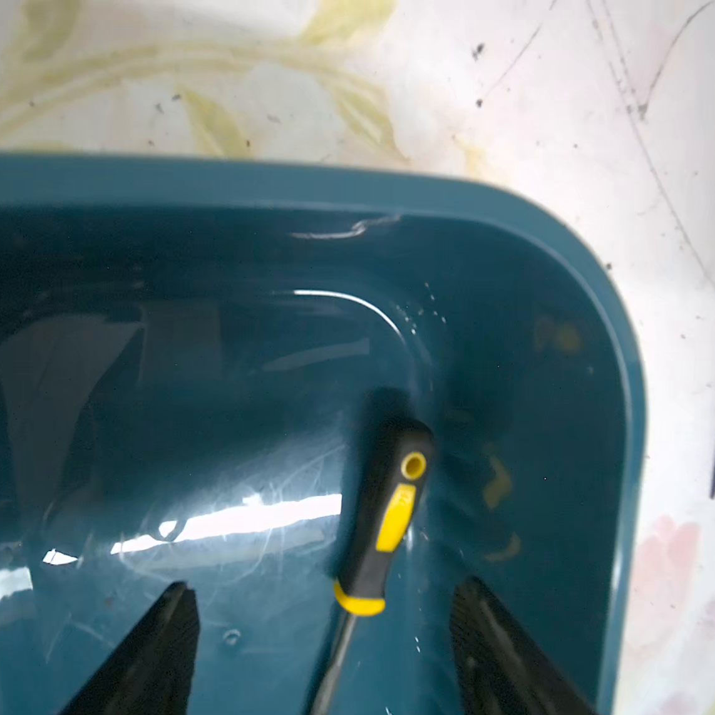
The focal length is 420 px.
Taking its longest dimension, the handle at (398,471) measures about 6 cm.
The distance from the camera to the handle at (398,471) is 13 cm.
